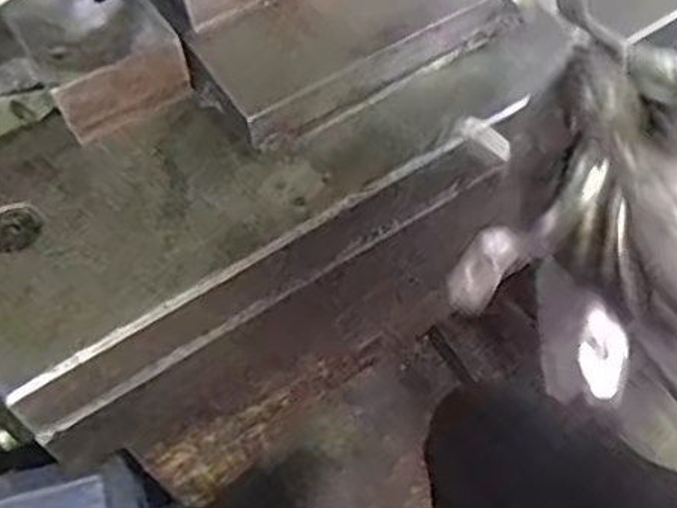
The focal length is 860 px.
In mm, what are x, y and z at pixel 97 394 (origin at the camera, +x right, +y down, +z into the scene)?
(-106, 63, 393)

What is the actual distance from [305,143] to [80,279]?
12.1 centimetres

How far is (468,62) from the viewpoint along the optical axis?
0.437m

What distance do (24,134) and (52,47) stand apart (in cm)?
4.7

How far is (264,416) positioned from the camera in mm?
523

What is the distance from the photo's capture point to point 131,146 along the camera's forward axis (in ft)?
1.383

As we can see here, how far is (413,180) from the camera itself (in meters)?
0.431

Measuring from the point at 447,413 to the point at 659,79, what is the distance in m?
0.301

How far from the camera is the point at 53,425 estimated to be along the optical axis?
39.2cm

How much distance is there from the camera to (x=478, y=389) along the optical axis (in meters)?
0.525

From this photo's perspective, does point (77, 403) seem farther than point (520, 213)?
Yes

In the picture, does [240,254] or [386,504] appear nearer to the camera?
[240,254]

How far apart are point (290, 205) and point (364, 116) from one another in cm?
6.7

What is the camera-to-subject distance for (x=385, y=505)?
1.110 meters

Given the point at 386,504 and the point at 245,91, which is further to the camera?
the point at 386,504

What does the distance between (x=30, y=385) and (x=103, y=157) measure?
114 mm

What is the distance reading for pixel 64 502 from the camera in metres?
0.490

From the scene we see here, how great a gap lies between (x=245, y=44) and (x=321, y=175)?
7.3 centimetres

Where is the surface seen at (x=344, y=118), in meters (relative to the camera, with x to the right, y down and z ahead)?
(0.004, -0.067, 0.430)

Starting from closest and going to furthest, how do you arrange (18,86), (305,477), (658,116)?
(658,116) → (18,86) → (305,477)

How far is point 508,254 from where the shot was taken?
292 millimetres

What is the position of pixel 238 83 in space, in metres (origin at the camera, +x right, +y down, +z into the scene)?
(-0.045, -0.079, 0.406)

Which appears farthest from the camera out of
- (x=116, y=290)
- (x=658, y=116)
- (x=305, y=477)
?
(x=305, y=477)
